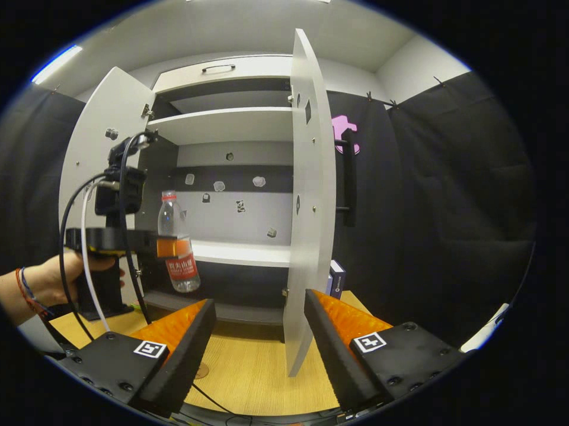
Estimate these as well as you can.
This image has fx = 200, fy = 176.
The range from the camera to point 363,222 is 0.942 m.
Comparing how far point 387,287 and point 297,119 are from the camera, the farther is point 387,287.
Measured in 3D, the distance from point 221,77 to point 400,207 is 1.101 m.
